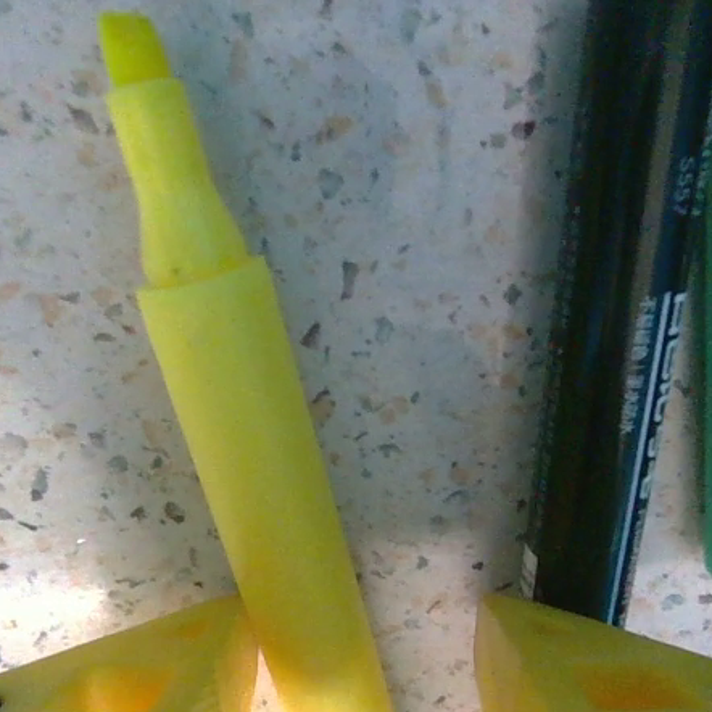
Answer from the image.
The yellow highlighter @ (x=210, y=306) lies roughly 2.1 inches from the fingertips.
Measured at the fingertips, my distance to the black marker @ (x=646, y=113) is 3.0 inches.
